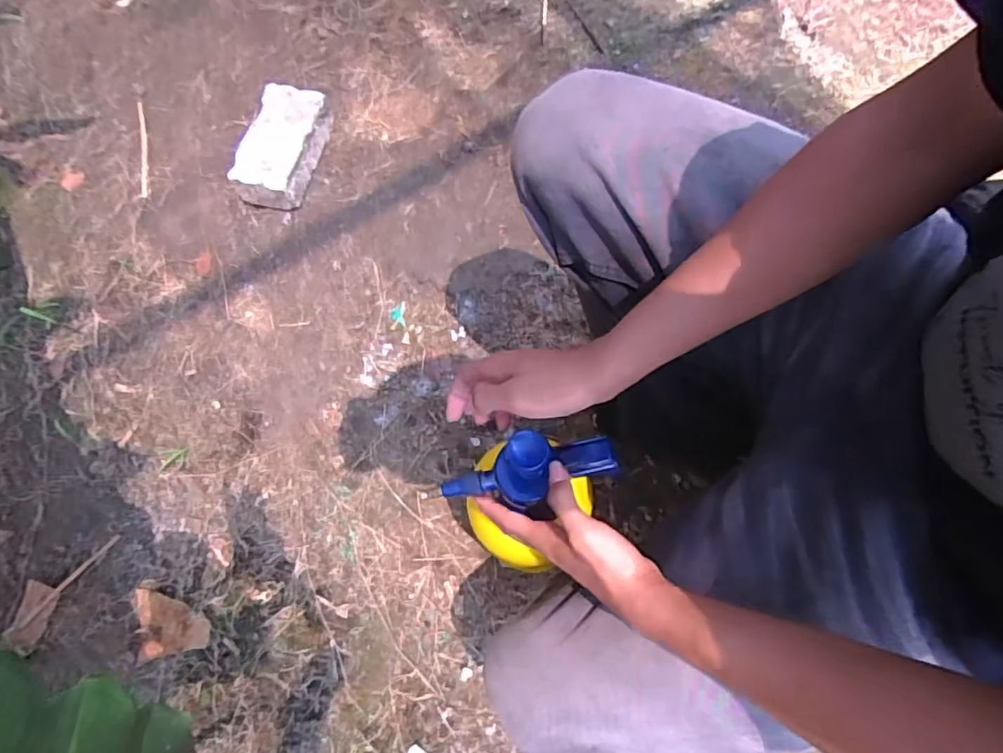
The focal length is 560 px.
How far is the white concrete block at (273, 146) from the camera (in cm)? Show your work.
Edges: (305, 89), (256, 206)
Actual span ~ 21.4 cm
Span in the image = sqrt((305 - 256)**2 + (206 - 89)**2) = 127 px
Depth = focal length * actual span / span in the image = 560 * 21.4 / 127 = 94.4 cm
